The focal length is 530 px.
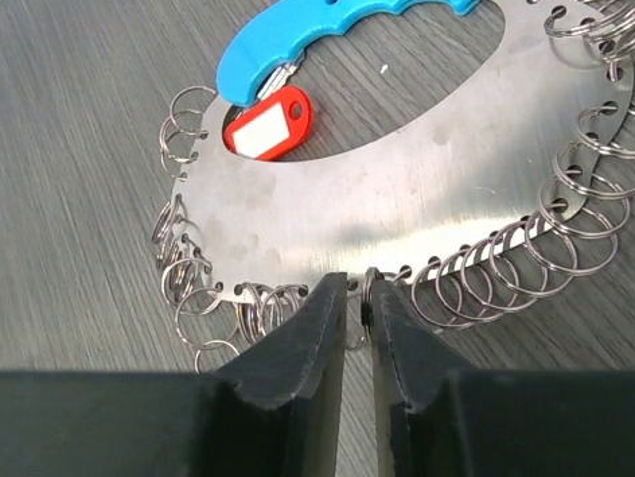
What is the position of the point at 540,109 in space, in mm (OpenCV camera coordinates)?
(63, -36, 143)

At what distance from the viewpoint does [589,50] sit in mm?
138

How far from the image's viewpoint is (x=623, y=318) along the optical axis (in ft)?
0.406

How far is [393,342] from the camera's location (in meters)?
0.094

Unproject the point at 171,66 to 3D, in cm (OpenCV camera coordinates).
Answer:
(-6.8, -8.0, 25.1)

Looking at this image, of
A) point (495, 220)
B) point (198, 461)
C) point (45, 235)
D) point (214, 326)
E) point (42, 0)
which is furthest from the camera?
point (42, 0)

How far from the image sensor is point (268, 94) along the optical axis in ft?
0.671

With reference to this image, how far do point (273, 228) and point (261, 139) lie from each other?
3.6 centimetres

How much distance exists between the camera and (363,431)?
160 mm

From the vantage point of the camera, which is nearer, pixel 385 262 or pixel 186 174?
pixel 385 262

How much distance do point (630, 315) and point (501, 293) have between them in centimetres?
3.3

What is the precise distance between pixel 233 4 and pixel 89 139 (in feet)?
0.351

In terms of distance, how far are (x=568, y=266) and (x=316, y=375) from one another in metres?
0.086

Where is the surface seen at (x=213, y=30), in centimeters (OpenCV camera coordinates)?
(-4.6, -9.3, 23.8)

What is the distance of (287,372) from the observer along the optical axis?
0.082 meters

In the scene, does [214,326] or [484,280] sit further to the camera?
[214,326]

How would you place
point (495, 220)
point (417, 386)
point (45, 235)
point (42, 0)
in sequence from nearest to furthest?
point (417, 386)
point (495, 220)
point (45, 235)
point (42, 0)

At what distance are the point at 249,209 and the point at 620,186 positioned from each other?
0.124m

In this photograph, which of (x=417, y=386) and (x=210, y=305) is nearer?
(x=417, y=386)

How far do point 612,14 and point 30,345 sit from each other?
0.952 ft

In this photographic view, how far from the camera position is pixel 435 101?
166 millimetres

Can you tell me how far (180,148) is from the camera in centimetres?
23.6

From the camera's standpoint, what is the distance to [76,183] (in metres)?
0.280
